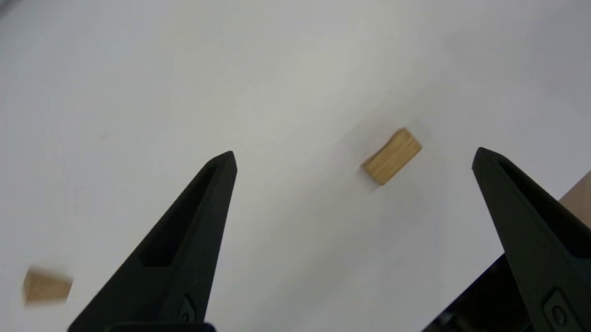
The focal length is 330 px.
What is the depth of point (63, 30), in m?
0.336
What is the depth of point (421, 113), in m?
0.372
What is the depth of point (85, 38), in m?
0.339
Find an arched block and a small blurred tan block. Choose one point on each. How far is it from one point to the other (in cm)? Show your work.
Arched block: at (391, 156), depth ≈ 34.0 cm
Small blurred tan block: at (47, 285), depth ≈ 35.6 cm
Offset in the image plane ≈ 39.4 cm
Depth offset = 35.6 - 34.0 = 1.6 cm
Total distance = √(offset in the image plane² + depth offset²) = √(39.4² + 1.6²) = 39.4 cm
